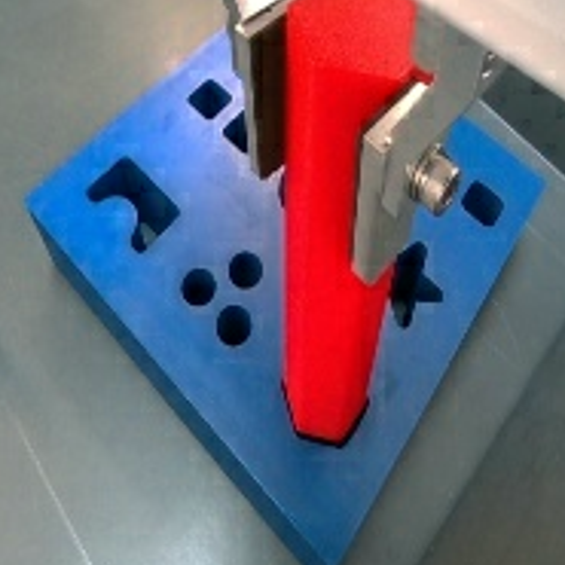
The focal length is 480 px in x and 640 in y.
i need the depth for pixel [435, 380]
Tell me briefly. Close to 242 millimetres.
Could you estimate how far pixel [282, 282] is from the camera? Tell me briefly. Approximately 261 millimetres.
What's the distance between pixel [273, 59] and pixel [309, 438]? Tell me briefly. Approximately 138 millimetres.
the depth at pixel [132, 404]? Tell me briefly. Around 285 millimetres.
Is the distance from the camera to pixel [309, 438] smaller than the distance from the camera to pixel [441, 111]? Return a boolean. false
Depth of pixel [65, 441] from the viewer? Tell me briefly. 275 millimetres, roughly.
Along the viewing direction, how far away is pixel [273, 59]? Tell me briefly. The depth is 136 millimetres.
